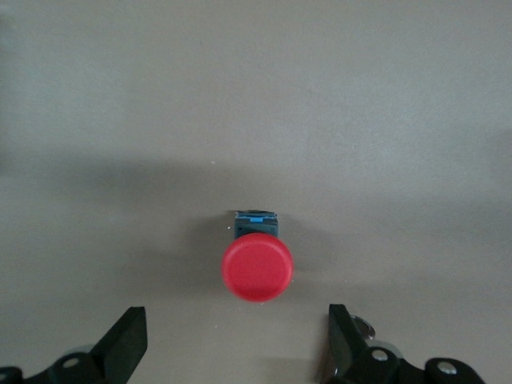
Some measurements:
* **the red button at 256,267 width (real):** 3.8 cm
* **the red button at 256,267 distance from viewpoint:** 16.3 cm
